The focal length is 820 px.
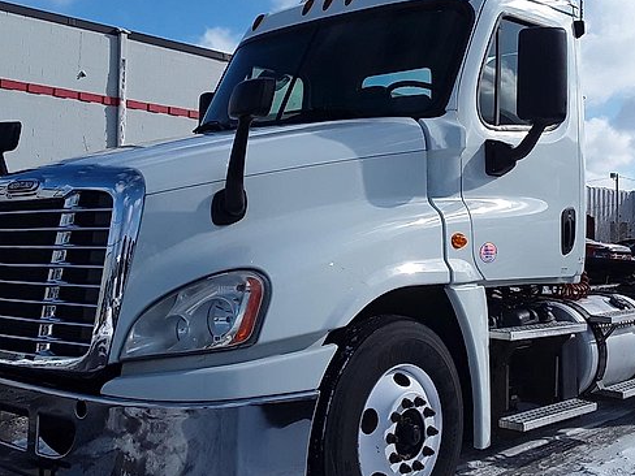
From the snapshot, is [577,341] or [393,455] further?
[577,341]

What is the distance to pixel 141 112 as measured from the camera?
22706 millimetres

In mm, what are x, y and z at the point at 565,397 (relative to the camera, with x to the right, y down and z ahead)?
(1501, 966, 4886)

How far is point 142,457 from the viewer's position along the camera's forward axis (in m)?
3.03

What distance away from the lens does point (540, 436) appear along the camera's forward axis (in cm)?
564

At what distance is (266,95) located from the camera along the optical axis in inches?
124

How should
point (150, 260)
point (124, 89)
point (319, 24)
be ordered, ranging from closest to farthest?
point (150, 260) < point (319, 24) < point (124, 89)

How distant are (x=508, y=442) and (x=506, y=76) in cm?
252

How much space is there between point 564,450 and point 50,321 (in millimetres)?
3432

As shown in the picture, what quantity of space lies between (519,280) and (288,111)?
5.16 feet

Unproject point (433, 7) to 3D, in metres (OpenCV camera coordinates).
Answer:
(0.64, -1.27, 4.42)

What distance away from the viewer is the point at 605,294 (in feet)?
19.5

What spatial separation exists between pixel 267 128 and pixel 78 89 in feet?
60.6

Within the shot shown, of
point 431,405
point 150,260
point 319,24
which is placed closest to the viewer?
point 150,260

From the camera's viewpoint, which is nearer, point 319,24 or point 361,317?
point 361,317

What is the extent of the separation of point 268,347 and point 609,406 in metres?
4.52

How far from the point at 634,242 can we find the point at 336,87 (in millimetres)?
20168

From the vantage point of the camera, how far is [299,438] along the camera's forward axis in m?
3.23

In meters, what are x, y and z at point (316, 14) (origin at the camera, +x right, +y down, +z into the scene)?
(0.00, -1.34, 4.88)

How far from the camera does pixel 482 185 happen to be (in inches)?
165

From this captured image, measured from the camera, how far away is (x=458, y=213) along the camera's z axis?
158 inches

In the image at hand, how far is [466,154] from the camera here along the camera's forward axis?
13.5 ft

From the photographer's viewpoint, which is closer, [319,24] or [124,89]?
[319,24]
